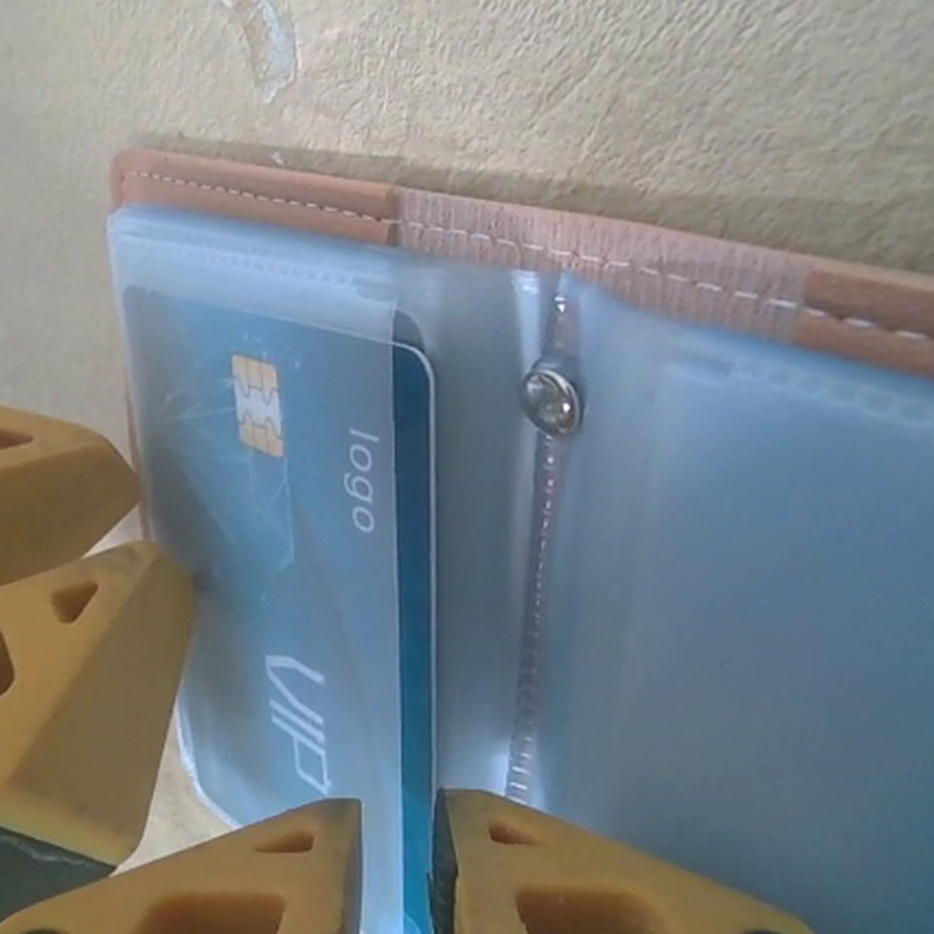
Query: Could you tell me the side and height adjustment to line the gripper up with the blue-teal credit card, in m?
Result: Left 0.014 metres, then up 0.037 metres.
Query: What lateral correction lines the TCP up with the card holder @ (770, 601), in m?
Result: Right 0.028 metres.
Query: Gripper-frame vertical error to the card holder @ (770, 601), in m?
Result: Up 0.037 metres.
